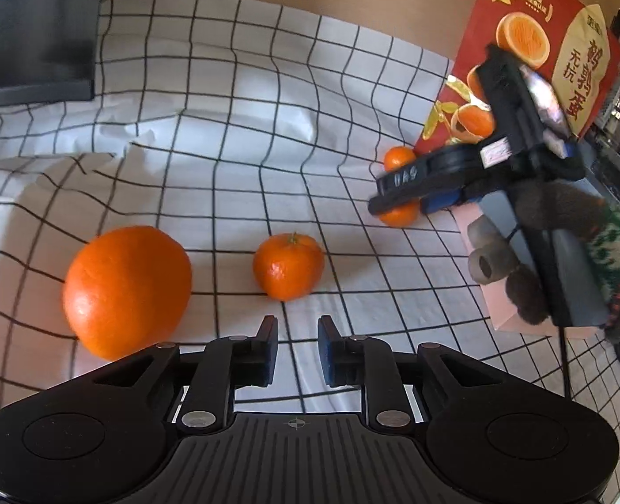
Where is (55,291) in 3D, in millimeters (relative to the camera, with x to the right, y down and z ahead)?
(-173, 28, 175)

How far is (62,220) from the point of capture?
7.82 inches

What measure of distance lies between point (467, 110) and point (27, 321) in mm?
483

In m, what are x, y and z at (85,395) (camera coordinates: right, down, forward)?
(-0.052, 0.034, 0.058)

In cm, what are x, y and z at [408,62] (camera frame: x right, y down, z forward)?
(13.2, -24.7, 36.9)

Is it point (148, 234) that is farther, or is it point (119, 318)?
point (148, 234)

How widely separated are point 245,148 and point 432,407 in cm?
29.7

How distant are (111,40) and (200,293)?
27.5cm

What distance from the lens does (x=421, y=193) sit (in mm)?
226

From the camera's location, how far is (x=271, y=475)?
4.6 centimetres

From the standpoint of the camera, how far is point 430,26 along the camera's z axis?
1.112 feet

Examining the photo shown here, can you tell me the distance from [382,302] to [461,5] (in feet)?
1.321

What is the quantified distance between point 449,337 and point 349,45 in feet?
1.118

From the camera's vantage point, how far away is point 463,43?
304 millimetres

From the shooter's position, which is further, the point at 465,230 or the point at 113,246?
the point at 465,230

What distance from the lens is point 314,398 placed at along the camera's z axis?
7.72 inches

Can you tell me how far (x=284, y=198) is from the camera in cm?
32.1

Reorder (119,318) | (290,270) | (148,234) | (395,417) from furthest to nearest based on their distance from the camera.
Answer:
(290,270) → (148,234) → (119,318) → (395,417)

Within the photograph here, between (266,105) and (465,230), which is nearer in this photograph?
(266,105)

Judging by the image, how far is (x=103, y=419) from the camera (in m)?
0.053

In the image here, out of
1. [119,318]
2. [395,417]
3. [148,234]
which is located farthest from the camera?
[148,234]

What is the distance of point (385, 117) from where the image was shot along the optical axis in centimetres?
41.3

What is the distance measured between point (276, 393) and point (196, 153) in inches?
9.10
